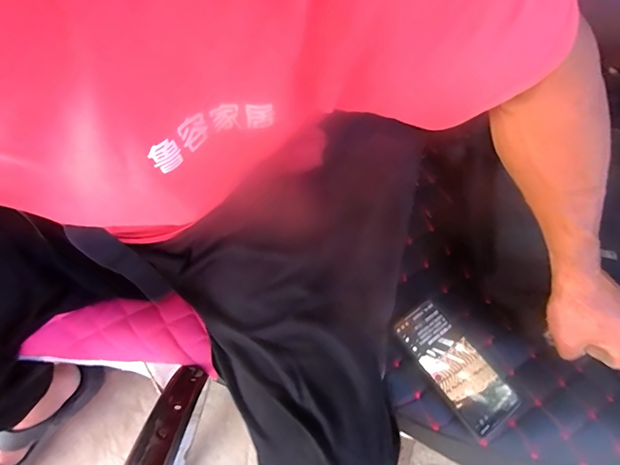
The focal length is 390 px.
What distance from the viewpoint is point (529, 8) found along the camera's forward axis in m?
0.225

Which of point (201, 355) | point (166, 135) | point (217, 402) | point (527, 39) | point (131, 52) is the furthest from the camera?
point (217, 402)

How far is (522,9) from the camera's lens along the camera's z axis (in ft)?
0.731

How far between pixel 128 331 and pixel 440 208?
0.471 metres

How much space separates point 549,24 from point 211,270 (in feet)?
1.120

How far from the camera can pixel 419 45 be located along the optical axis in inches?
8.31

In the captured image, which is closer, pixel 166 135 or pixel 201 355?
pixel 166 135

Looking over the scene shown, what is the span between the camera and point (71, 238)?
0.425 metres

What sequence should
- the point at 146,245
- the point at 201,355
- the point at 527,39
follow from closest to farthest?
1. the point at 527,39
2. the point at 146,245
3. the point at 201,355

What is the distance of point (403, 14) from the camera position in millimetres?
188

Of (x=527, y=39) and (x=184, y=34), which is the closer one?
(x=184, y=34)

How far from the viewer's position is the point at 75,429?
2.452 feet

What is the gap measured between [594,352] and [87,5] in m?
0.553

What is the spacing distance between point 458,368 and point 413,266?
148 mm

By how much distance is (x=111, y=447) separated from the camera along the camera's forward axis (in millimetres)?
730

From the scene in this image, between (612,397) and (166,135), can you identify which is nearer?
(166,135)

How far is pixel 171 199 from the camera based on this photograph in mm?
271

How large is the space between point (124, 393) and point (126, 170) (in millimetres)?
691

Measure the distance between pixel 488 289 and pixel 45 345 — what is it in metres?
0.581

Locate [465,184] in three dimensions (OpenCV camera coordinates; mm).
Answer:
(241, -74, 604)

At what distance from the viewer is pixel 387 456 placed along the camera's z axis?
30.5 centimetres

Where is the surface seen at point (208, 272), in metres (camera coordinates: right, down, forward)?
(-0.105, 0.042, 0.404)

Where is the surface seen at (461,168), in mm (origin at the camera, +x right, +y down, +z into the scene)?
(238, -101, 611)
